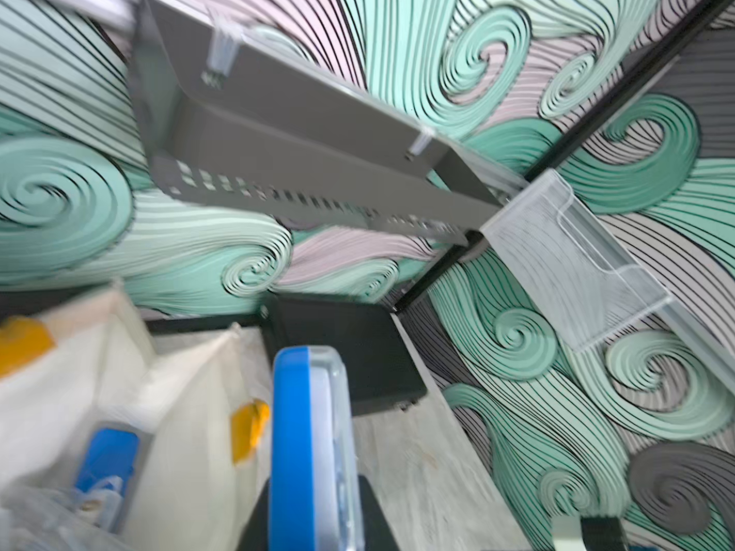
Depth to pixel <472, 26>, please. Use inches. A rough figure will do. Don't use digits.
Seventeen inches

Which object has the greater depth, pixel <528, 350> or pixel <237, 533>?
Pixel <528, 350>

Between pixel <357, 360> and pixel <91, 340>, which is at greater depth?
Pixel <357, 360>

So how far away from us is pixel <22, 286> in this picture? Use inches. A rough figure will do. Don't use digits.
Fourteen inches

How far away does pixel <267, 21> sit from the point where this was shot? Use inches. A rough figure will do. Don't use digits.
Twelve inches

